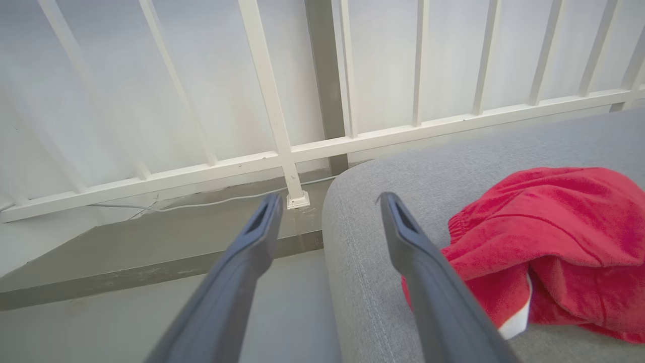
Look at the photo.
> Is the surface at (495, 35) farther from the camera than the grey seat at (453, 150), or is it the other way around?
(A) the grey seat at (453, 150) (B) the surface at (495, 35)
B
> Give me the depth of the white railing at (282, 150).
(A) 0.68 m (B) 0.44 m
A
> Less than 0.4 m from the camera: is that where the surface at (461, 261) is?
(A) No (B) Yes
B
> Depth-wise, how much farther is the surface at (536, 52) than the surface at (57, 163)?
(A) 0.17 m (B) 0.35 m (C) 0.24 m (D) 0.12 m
D
